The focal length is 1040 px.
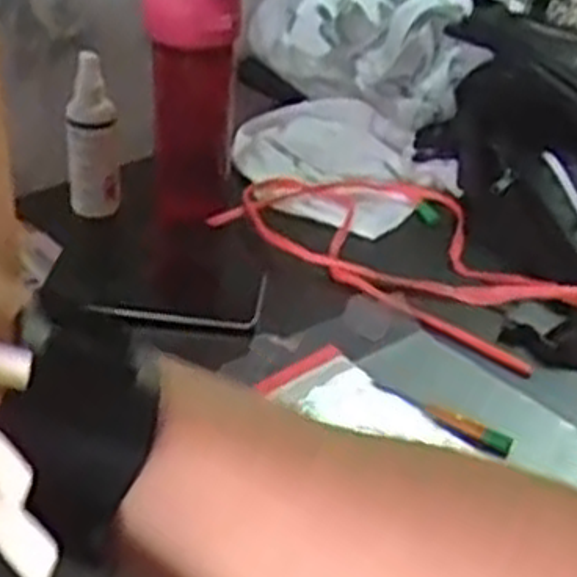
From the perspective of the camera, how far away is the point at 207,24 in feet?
2.482

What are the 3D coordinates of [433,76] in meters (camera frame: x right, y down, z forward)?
(0.141, -0.206, 1.020)

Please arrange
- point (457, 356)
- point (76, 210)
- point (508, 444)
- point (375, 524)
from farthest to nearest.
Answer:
point (76, 210) > point (457, 356) > point (508, 444) > point (375, 524)

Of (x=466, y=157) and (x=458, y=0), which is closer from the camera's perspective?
(x=466, y=157)

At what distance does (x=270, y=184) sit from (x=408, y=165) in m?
0.140

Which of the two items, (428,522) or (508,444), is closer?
(428,522)

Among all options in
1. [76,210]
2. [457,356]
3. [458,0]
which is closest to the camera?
[457,356]

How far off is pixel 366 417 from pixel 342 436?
38.8 cm

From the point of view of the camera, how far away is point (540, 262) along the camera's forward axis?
2.743ft

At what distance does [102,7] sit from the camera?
0.999m

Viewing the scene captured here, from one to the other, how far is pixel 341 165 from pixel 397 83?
0.323 feet

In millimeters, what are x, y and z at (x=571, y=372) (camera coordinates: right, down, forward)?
(194, 58, 712)

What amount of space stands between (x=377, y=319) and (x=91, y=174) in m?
0.264

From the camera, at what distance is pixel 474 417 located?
657 mm

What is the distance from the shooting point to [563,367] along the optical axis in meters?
0.722

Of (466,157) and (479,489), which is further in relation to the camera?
(466,157)

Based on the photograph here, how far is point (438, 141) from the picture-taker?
0.985 metres

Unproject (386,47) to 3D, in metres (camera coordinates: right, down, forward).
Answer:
(0.093, -0.228, 1.000)

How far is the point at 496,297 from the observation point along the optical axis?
78.9 cm

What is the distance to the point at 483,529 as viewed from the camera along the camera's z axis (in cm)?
26.8

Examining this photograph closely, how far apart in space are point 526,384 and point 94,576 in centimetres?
52.2

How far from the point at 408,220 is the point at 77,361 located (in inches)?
26.51

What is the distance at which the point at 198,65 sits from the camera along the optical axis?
79.7cm
